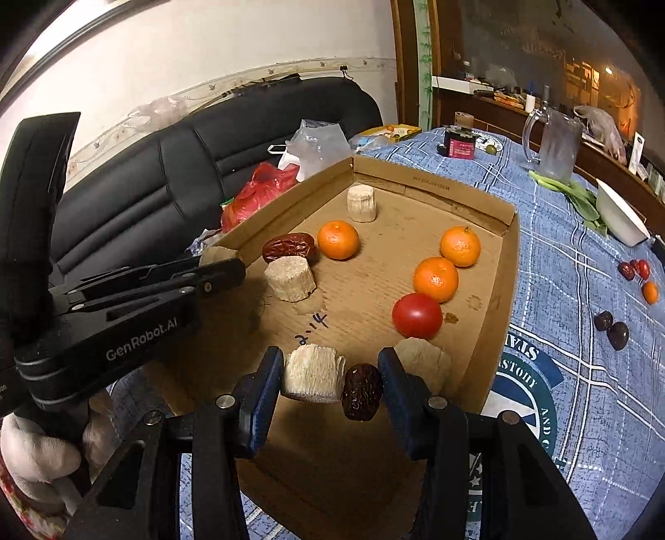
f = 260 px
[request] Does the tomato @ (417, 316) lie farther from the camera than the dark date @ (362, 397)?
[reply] yes
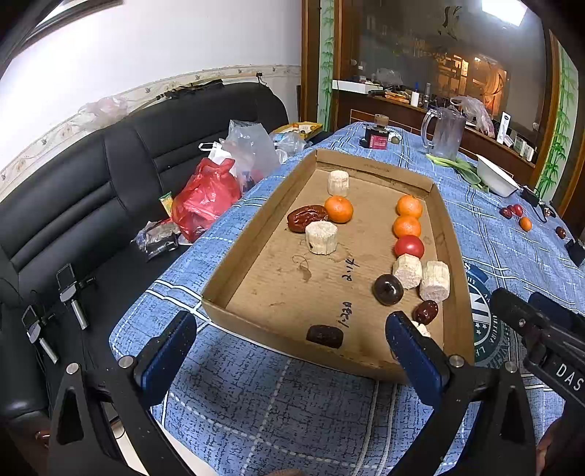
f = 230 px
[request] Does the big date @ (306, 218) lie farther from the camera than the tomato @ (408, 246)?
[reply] yes
